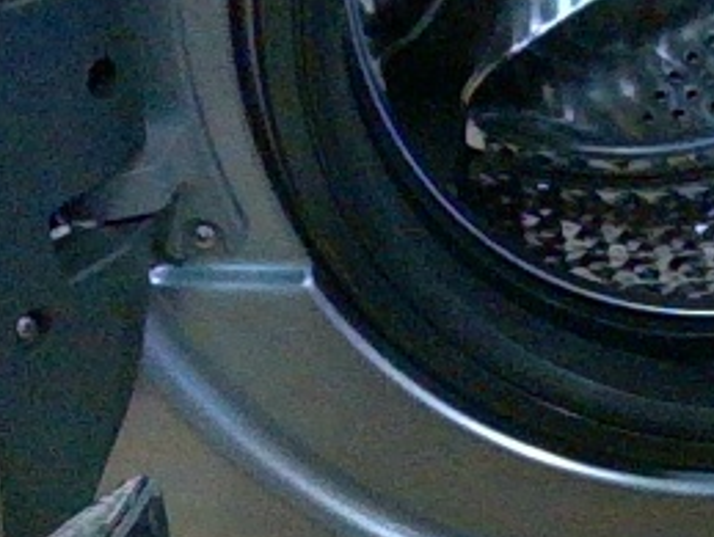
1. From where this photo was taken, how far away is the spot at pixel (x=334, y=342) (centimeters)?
43.0 cm.
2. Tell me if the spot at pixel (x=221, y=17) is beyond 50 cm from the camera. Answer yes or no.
No.
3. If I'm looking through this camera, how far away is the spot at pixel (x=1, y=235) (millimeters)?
318 mm.
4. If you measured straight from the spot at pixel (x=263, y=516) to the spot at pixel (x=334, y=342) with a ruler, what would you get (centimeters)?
9.6 cm.
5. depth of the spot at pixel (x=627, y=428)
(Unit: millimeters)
452 mm.
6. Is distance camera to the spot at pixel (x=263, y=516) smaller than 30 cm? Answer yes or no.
No.
